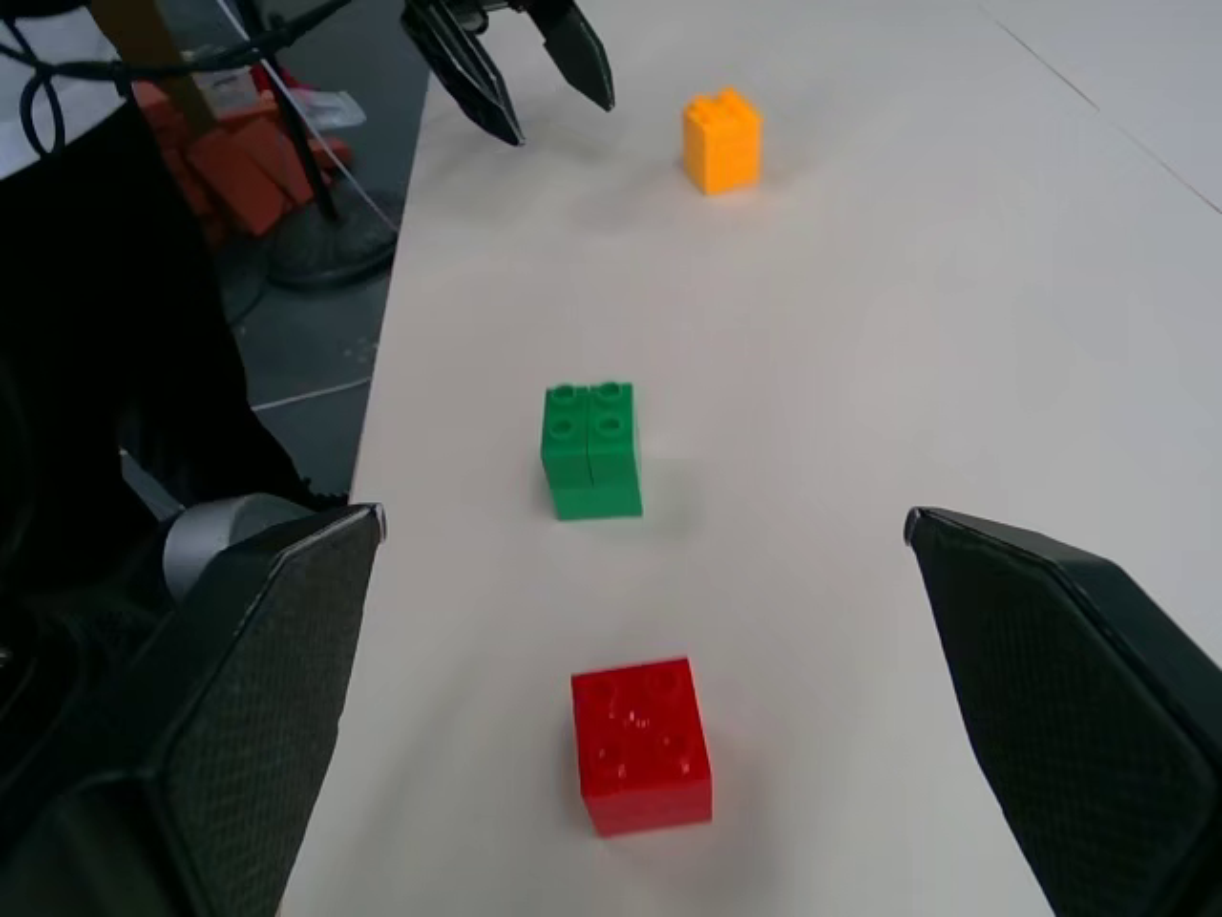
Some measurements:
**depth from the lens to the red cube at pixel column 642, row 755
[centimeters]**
Maybe 17.2 centimeters.

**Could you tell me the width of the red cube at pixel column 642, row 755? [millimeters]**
It measures about 29 millimeters.

